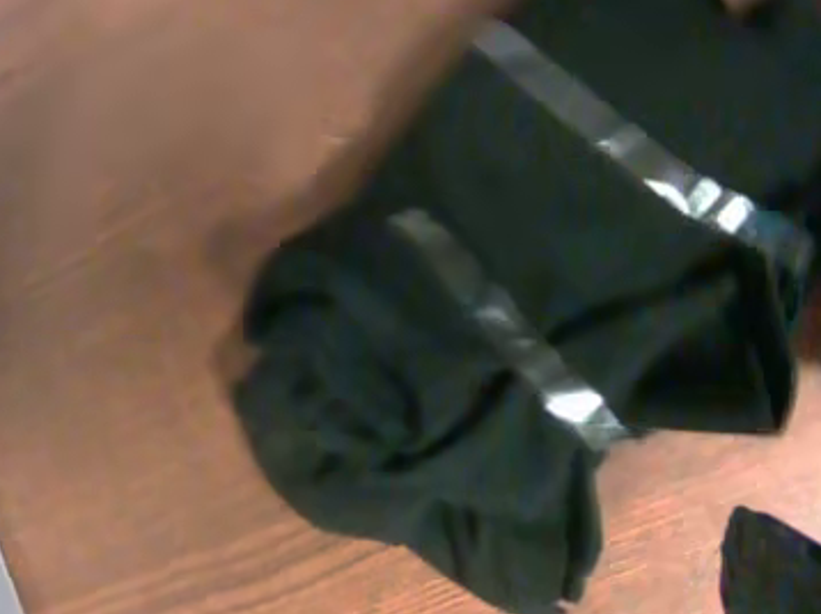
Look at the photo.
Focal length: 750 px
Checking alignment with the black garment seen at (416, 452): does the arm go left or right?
right
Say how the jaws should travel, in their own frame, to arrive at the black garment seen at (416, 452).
right: 34 mm / down: 77 mm / forward: 126 mm
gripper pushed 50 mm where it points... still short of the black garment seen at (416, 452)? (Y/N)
Y
